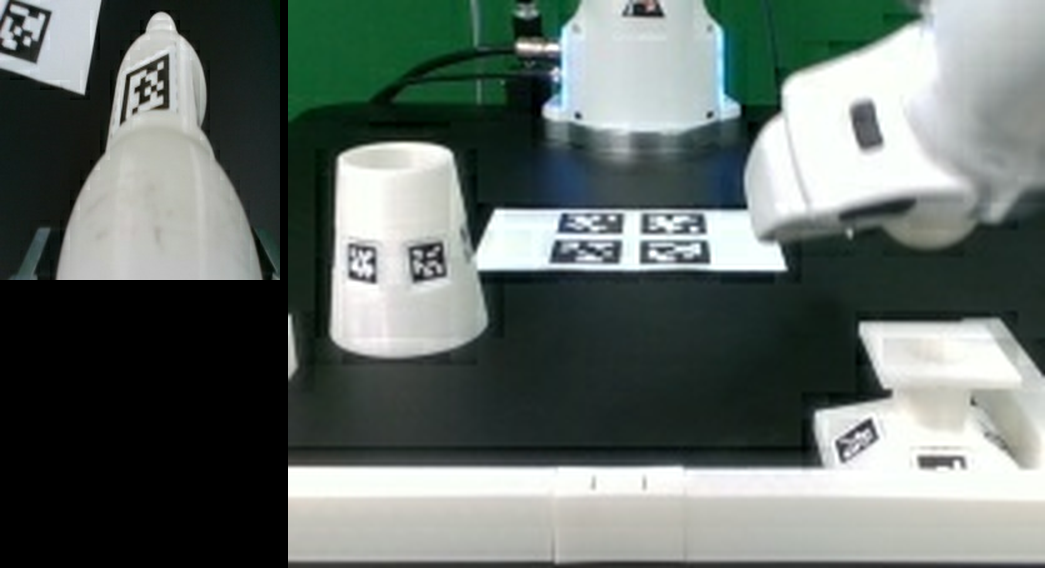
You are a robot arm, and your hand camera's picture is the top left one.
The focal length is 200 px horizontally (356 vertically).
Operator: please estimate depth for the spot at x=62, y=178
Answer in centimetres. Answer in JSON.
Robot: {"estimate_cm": 16.8}
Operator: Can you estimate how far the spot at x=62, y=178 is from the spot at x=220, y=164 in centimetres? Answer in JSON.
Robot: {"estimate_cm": 15.0}
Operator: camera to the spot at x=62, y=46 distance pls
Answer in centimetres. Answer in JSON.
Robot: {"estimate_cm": 21.6}
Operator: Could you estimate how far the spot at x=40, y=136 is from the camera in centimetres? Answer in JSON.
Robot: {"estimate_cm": 17.7}
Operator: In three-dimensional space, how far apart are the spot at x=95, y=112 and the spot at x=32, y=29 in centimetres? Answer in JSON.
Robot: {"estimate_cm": 9.4}
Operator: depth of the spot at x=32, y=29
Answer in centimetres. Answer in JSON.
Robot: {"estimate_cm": 21.6}
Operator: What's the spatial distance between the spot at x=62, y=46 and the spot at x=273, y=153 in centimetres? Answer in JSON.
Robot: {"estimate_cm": 23.6}
